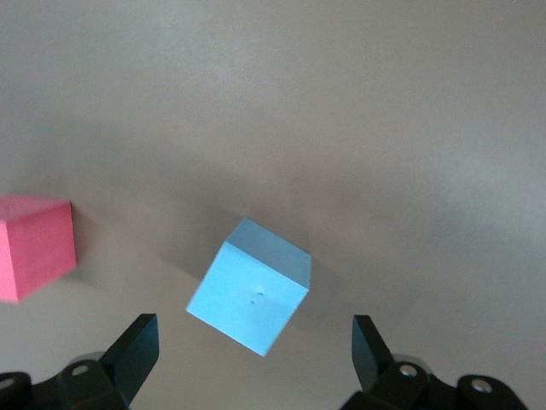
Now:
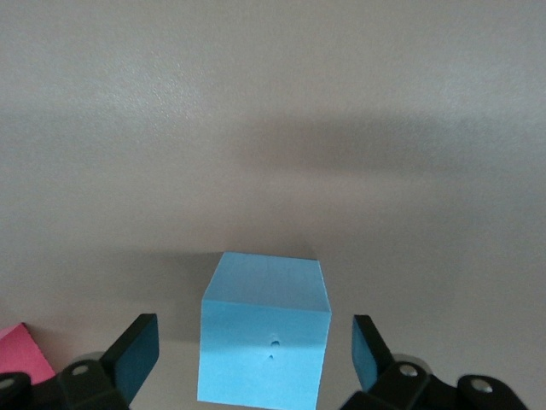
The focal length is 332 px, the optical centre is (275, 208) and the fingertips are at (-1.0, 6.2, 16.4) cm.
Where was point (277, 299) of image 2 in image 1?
[275, 265]
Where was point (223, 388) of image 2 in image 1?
[208, 310]
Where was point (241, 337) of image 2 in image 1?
[238, 280]
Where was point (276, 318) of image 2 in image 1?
[268, 277]
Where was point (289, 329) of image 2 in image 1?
[274, 288]
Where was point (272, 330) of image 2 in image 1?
[262, 284]
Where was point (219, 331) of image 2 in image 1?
[226, 268]
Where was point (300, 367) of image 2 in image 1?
[269, 319]
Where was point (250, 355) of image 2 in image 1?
[238, 295]
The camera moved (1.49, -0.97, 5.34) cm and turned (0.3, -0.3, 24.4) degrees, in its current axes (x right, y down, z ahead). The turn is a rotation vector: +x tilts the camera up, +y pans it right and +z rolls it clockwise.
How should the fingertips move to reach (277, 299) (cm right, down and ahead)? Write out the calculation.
In image 1: (275, 265)
Lens distortion: small
Corrected for the turn = (275, 265) rotated by (-0.3, 0.3, -24.4) degrees = (301, 261)
Parallax in y = 261 - 299 = -38 px
Pixels from centre = 261 - 208 = 53 px
Depth = (focal length * move down - pixels from centre * move ahead) / parallax = (332 * (-0.97) - 53 * 5.34) / (-38) = (-322.04 - 283.02) / (-38) = -605.06 / (-38) = 15.9 cm
Right of the camera = (x - centre x) * depth / focal length = (277 - 275) * 15.9 / 332 = 0.1 cm
Down from the camera = (y - centre y) * depth / focal length = (299 - 208) * 15.9 / 332 = 4.4 cm
Offset = (right, down, depth) - fingertips = (0.1, 4.4, 15.9) - (-1.0, 6.2, 16.4) = (1.1, -1.8, -0.5) cm
Between the fingers? no
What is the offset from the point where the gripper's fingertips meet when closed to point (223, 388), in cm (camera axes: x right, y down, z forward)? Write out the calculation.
In image 1: (208, 310)
Lens distortion: small
Corrected for the turn = (208, 310) rotated by (-0.3, 0.3, -24.4) degrees = (258, 330)
Parallax in y = 330 - 388 = -58 px
Pixels from centre = 330 - 208 = 122 px
Depth = (focal length * move down - pixels from centre * move ahead) / parallax = (332 * (-0.97) - 122 * 5.34) / (-58) = (-322.04 - 651.48) / (-58) = -973.52 / (-58) = 16.8 cm
Right of the camera = (x - centre x) * depth / focal length = (223 - 275) * 16.8 / 332 = -2.6 cm
Down from the camera = (y - centre y) * depth / focal length = (388 - 208) * 16.8 / 332 = 9.1 cm
Offset = (right, down, depth) - fingertips = (-2.6, 9.1, 16.8) - (-1.0, 6.2, 16.4) = (-1.6, 2.9, 0.4) cm
Between the fingers? no
